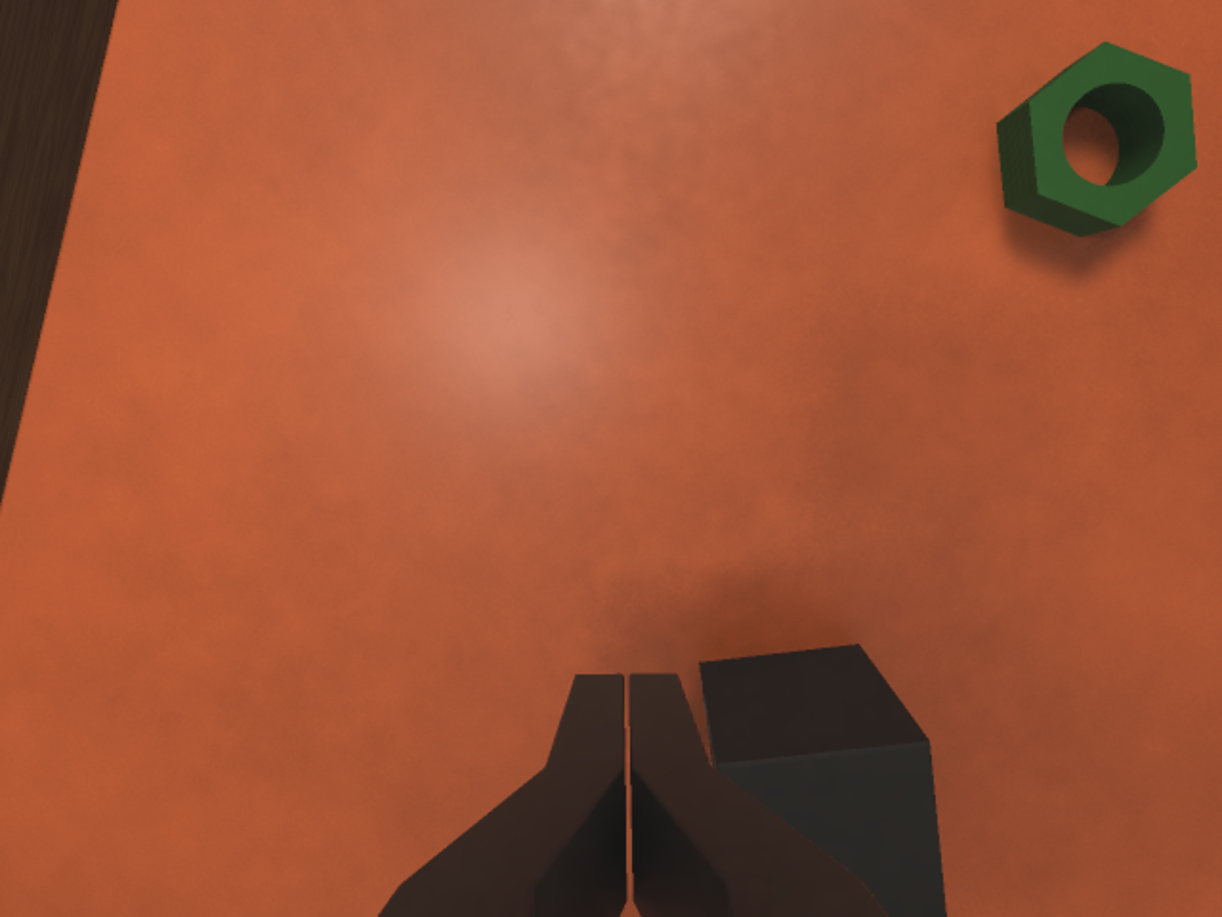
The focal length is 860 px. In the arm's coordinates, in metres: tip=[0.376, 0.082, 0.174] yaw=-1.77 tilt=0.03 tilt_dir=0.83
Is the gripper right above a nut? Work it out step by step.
Nut: pixel (1137, 121)
Spot straight below the gripper: (637, 540)
Offset right in the picture ~ 0.130 m
Offset up in the picture ~ 0.110 m
Picture right, in the arm's axes = (cos(yaw), sin(yaw)) = (cos(-1.77), sin(-1.77)) = (-0.198, -0.980)
Picture up, in the arm's axes = (-sin(yaw), cos(yaw)) = (0.980, -0.198)
Move = offset right * picture right + offset up * picture up = 0.130 * (-0.198, -0.980) + 0.110 * (0.980, -0.198) = (0.082, -0.149) m
Target = tip + move = (0.376, 0.082) + (0.082, -0.149) = (0.458, -0.067) m
Distance to move = sqrt(0.082**2 + (-0.149)**2) = 0.170 m
Lined up (within 0.02 m)? 0.170 >= 0.02, so no
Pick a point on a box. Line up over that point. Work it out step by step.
Box: pixel (833, 765)
Spot straight below the gripper: (637, 540)
Offset right in the picture ~ 0.043 m
Offset up in the picture ~ -0.036 m
Picture right, in the arm's axes = (cos(yaw), sin(yaw)) = (cos(-1.77), sin(-1.77)) = (-0.198, -0.980)
Picture up, in the arm's axes = (-sin(yaw), cos(yaw)) = (0.980, -0.198)
Move = offset right * picture right + offset up * picture up = 0.043 * (-0.198, -0.980) + (-0.036) * (0.980, -0.198) = (-0.044, -0.035) m
Target = tip + move = (0.376, 0.082) + (-0.044, -0.035) = (0.332, 0.047) m
Distance to move = sqrt((-0.044)**2 + (-0.035)**2) = 0.056 m
Already lined up (within 0.02 m)? 0.056 >= 0.02, so no
